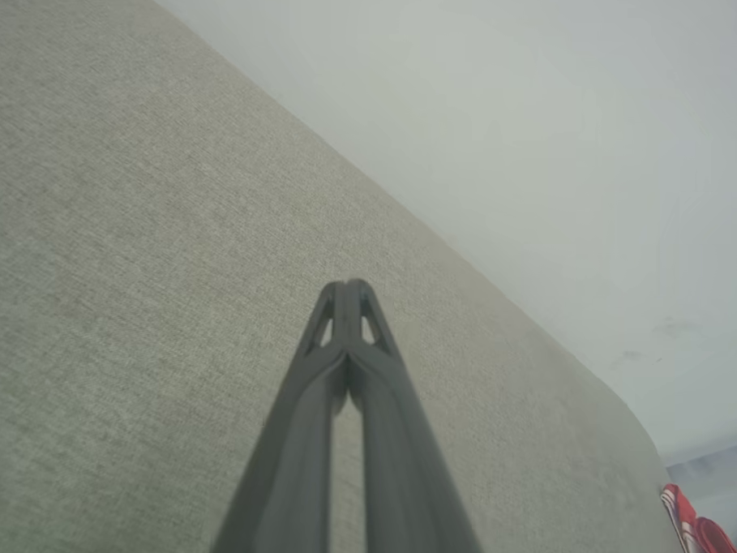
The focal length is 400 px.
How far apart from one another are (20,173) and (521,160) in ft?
1.97

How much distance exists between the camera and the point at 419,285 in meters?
0.36

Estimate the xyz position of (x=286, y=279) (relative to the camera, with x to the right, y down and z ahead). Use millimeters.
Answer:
(-51, 1, 247)

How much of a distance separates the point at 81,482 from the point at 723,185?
82.9 cm

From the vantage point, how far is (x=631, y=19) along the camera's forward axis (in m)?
0.48

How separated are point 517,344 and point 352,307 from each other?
38.9 centimetres

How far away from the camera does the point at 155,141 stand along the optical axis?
238 mm

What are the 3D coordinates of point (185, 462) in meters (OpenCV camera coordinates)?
(-0.073, 0.074, 0.158)

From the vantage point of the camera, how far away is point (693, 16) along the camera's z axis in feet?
1.55

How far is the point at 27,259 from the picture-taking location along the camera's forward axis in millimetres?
155

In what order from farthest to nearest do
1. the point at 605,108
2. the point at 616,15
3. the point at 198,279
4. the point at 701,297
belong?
1. the point at 701,297
2. the point at 605,108
3. the point at 616,15
4. the point at 198,279

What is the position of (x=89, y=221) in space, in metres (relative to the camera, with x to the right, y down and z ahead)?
(-0.130, -0.026, 0.181)

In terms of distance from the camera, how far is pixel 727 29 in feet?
1.56

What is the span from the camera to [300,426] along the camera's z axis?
0.07m

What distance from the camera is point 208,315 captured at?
19.7 centimetres

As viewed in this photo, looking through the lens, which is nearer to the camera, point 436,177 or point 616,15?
point 616,15

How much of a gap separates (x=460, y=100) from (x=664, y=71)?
27.2 centimetres

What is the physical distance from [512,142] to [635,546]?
506mm

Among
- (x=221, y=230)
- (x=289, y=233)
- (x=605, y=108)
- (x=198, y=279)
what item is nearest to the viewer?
(x=198, y=279)

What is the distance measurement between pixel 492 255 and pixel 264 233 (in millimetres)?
543

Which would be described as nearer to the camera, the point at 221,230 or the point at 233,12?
the point at 221,230

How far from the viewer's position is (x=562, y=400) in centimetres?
42.9
